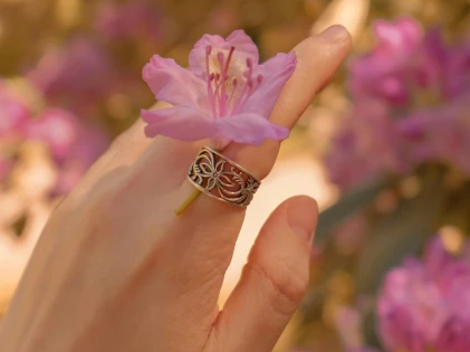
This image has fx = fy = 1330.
- Under 100 cm from the camera, the green leaf at (399, 236)?
Options: No | Yes
- Yes
- Distance from camera: which is greater, the blurred pink blossom at (420, 102) or the surface at (211, 268)?
Options: the surface at (211, 268) | the blurred pink blossom at (420, 102)
- the blurred pink blossom at (420, 102)
- Looking at this photo, what's the depth of the flower petal at (179, 123)?
Options: 188.1 cm | 398.5 cm | 41.9 cm | 88.8 cm
- 41.9 cm
- From the camera, how far is the surface at (394, 321)?
Options: 16.8 cm | 9.5 cm | 29.7 cm | 52.4 cm
- 52.4 cm
- What's the distance to the surface at (356, 325) from the camera position?
Options: 122.7 cm | 59.2 cm
- 59.2 cm
- For this image, determine the depth of the surface at (301, 92).
Options: 21.0 cm | 31.0 cm | 14.3 cm | 45.6 cm
- 45.6 cm
